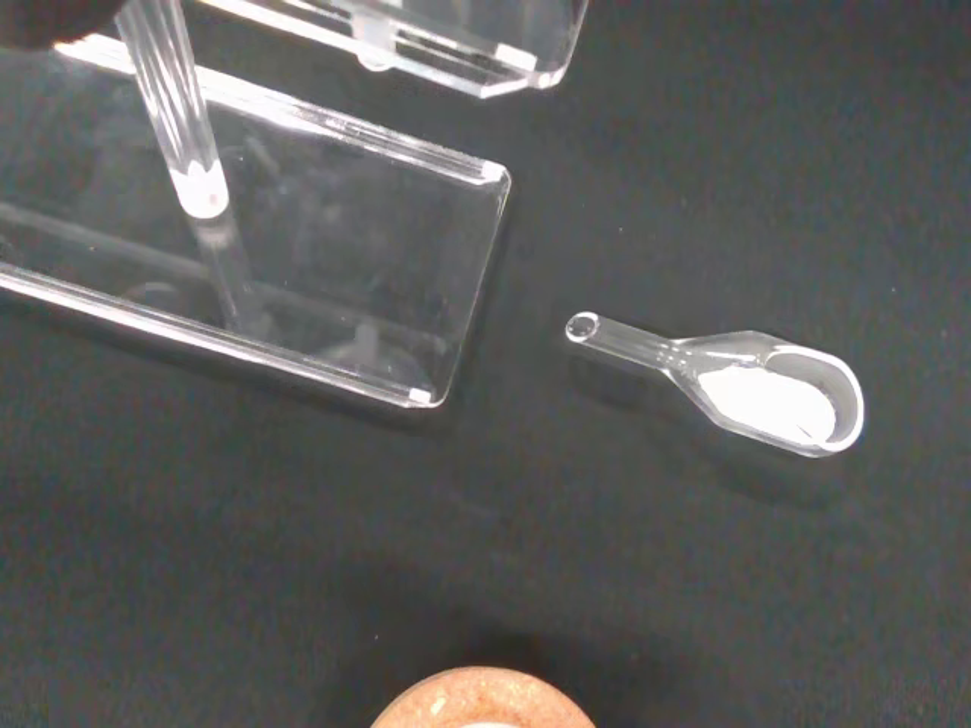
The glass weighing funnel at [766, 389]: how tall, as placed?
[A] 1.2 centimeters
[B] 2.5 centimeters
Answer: [B]
